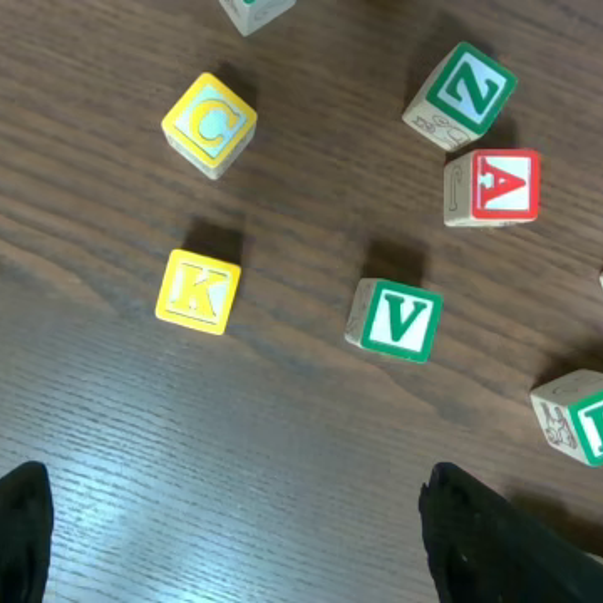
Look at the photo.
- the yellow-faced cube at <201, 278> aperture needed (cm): 3.0
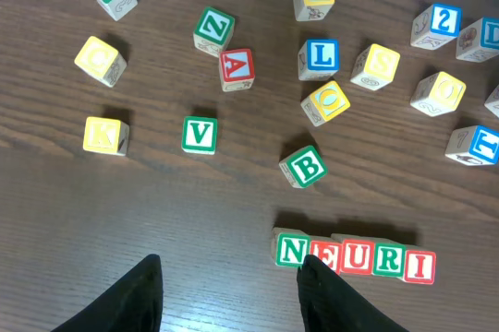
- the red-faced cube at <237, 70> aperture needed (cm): 3.0
